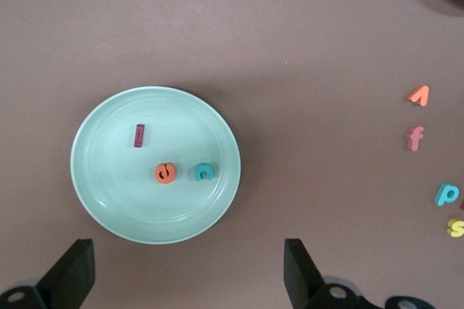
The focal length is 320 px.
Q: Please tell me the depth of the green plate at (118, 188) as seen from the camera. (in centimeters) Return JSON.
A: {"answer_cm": 39.8}
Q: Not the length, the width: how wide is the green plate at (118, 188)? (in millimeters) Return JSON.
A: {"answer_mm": 195}
